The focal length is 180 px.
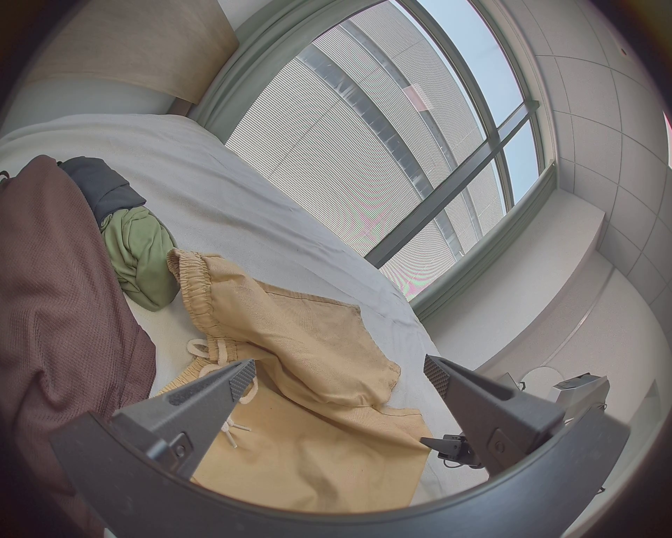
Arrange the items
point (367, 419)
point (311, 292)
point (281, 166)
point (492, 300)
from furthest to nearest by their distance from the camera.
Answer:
1. point (492, 300)
2. point (281, 166)
3. point (311, 292)
4. point (367, 419)

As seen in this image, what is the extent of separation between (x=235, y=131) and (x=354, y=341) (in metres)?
1.22

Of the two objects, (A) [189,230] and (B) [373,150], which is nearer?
(A) [189,230]

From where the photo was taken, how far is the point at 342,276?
67.7 cm

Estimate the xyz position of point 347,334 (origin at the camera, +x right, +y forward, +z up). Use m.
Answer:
(0.028, 0.400, -0.148)

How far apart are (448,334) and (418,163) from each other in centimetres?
175.4

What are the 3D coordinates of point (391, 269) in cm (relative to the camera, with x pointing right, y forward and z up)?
(49.7, 157.5, -0.2)

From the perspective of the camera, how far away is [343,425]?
0.19m

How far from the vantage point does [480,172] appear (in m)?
1.22

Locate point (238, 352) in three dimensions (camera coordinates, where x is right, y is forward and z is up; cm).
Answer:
(-9.9, 16.3, -8.5)

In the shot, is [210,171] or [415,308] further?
[415,308]

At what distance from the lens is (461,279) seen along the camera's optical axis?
67.59 inches

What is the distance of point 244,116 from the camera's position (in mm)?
774

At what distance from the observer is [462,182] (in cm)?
119.4

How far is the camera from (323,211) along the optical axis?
1.25 metres

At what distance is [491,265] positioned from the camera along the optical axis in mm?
1709

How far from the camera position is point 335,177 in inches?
44.38

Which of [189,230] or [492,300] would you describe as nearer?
[189,230]

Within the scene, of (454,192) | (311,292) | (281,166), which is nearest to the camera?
(311,292)

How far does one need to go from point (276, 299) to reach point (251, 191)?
45.6 cm

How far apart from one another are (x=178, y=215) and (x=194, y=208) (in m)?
0.05

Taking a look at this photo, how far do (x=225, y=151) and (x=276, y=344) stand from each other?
0.91m

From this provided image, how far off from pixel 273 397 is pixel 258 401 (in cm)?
1.9
